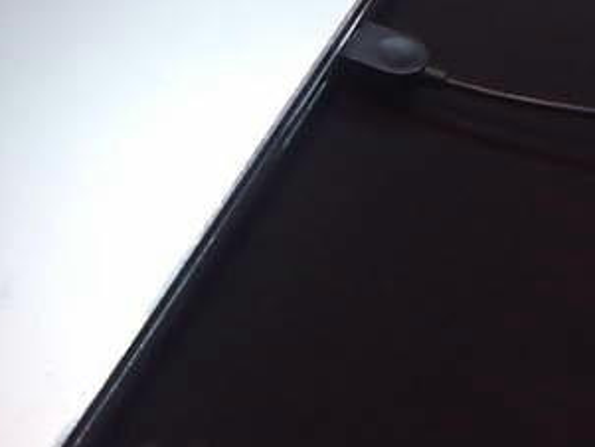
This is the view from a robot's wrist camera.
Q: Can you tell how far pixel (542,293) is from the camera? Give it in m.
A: That's 0.198 metres.
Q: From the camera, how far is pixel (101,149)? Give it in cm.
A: 19.6 centimetres.
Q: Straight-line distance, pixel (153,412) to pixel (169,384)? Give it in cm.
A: About 0.6 centimetres.
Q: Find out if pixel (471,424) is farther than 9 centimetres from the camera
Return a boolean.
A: true
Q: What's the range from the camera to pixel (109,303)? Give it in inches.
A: Looks like 6.8 inches.
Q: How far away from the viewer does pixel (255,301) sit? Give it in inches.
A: 7.6 inches.
